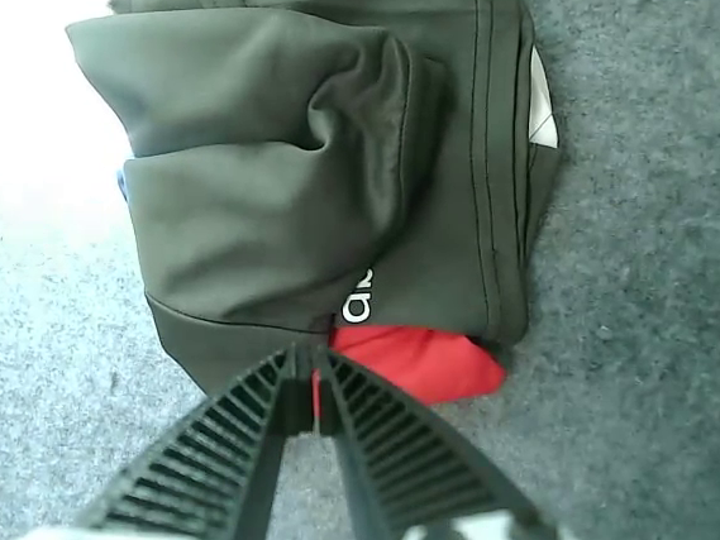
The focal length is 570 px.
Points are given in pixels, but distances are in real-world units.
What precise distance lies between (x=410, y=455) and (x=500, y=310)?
0.169 metres

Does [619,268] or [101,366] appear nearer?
[619,268]

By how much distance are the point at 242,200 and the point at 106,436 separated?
0.168 meters

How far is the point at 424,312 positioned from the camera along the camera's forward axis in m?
0.252

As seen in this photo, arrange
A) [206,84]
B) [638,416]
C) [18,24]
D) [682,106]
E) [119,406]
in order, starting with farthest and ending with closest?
[18,24]
[119,406]
[682,106]
[638,416]
[206,84]

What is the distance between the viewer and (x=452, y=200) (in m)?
0.260

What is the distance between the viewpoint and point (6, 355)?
0.331m

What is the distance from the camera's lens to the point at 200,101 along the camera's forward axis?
0.732 ft

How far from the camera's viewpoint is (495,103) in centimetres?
24.6

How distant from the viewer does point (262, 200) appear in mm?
222

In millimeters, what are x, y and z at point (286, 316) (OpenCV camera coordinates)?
(-31, 20, 244)

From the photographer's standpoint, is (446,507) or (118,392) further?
(118,392)

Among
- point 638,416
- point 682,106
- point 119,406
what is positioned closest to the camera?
point 638,416

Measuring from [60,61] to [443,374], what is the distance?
0.320 meters

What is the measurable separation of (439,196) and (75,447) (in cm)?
23.6

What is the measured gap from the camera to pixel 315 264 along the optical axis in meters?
0.233

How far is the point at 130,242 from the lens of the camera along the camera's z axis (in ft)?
1.078

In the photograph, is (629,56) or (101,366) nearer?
(629,56)

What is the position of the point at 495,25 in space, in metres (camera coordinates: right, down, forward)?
(0.057, -0.103, 0.244)

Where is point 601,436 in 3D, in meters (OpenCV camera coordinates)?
(0.105, 0.073, 0.254)

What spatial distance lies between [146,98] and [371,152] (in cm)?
9.2

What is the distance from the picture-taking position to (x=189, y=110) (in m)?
0.224

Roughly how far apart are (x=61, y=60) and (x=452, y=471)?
15.32 inches
